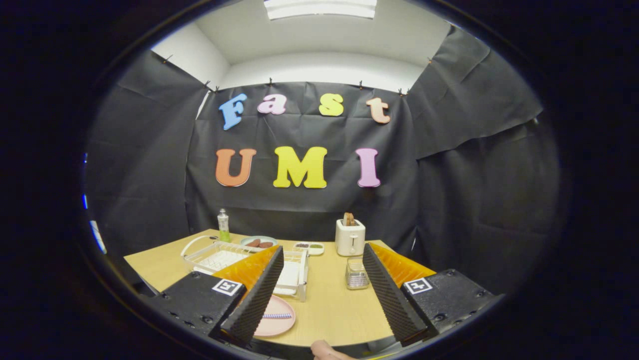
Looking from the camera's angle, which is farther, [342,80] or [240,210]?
[342,80]

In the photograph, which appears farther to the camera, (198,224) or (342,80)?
(342,80)

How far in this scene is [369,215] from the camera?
3.484ft

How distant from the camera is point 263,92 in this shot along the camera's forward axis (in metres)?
1.067

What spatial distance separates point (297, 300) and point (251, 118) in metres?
1.278

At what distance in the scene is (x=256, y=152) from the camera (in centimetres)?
103.1

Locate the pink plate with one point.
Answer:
(276,323)

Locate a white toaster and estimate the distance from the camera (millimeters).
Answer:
[350,237], 678 millimeters

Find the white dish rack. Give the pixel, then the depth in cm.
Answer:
[224, 257], 49.4 cm

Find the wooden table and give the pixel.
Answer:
[334,305]

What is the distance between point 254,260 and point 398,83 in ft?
5.935

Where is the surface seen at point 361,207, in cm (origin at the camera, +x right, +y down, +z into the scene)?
(25.0, 17.6, 106.0)

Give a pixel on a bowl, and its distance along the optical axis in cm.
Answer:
(258, 242), 75.9 cm

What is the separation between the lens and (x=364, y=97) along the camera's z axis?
1.139 metres

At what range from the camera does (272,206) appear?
101.0 centimetres

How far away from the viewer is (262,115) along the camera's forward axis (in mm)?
1054

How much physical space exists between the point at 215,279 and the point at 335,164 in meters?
1.046

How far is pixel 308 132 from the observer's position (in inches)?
42.27

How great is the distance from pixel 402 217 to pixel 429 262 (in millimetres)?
449

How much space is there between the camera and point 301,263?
1.304 ft

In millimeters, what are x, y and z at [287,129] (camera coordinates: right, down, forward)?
(-261, -449, 1061)

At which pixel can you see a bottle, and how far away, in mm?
(223, 226), 705 mm

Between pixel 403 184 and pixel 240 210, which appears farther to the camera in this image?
pixel 403 184
